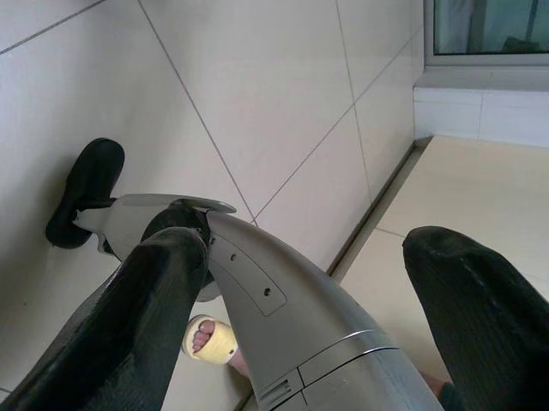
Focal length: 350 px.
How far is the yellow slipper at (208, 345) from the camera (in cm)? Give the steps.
True size ≈ 9.1 cm
Endpoints: (204, 361), (217, 320)
Apparent size = √((217 − 204)² + (361 − 320)²) = 43 px
Depth = focal length × true size ÷ apparent size = 350 × 9.1 ÷ 43 = 74.1 cm
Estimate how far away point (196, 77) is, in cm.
66.2
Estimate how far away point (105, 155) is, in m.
0.570
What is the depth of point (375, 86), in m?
1.139
